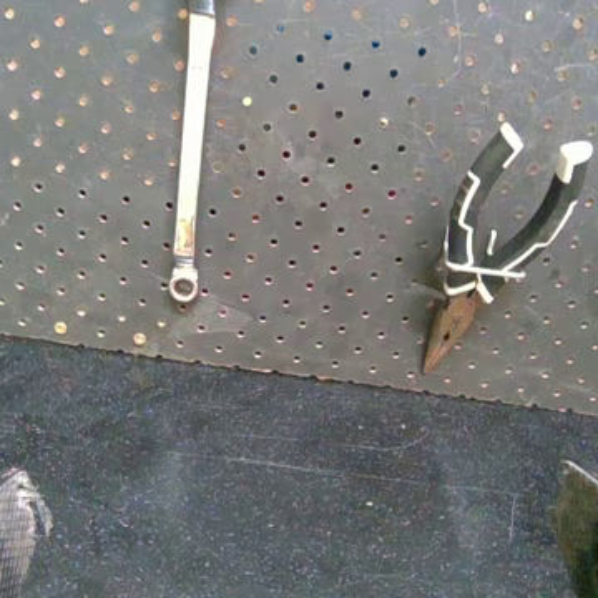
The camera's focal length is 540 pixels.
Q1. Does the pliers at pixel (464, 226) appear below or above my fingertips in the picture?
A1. above

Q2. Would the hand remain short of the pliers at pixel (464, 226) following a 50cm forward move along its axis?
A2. no

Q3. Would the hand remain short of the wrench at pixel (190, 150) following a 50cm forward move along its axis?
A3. no

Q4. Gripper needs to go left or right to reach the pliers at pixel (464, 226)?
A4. right

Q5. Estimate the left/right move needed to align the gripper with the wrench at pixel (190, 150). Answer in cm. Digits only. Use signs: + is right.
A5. -6.6

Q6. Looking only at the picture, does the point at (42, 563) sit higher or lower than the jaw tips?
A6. lower

